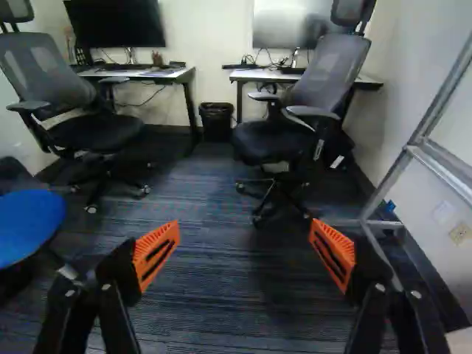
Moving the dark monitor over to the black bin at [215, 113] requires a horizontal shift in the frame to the right.
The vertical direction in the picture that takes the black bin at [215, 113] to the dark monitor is up.
